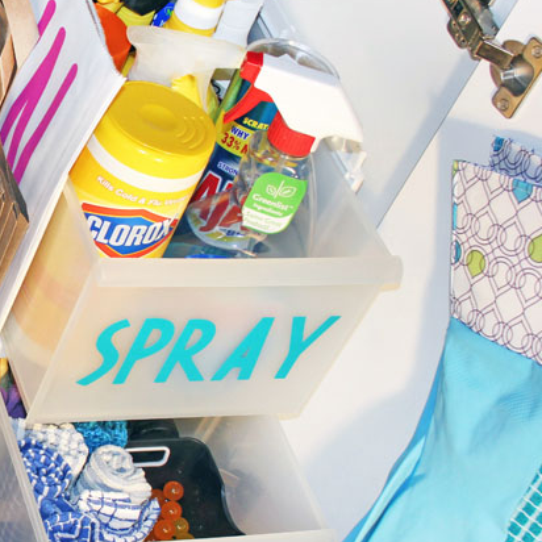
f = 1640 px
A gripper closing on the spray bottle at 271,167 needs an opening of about 0.1 m.
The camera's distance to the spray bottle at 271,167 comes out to 1.4 m.
